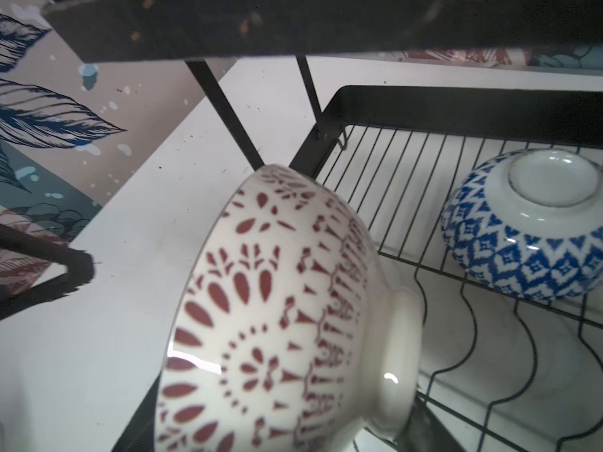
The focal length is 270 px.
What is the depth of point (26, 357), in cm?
38.5
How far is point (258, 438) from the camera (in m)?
0.060
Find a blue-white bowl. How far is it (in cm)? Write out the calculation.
Pixel: (535, 220)
Edges: (536, 149), (536, 299)
Span in pixels = 299 - 149 = 150 px
Actual span ≈ 9.7 cm
Depth = focal length × actual span / span in pixels = 270 × 9.7 / 150 = 17.5 cm
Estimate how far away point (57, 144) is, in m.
0.475
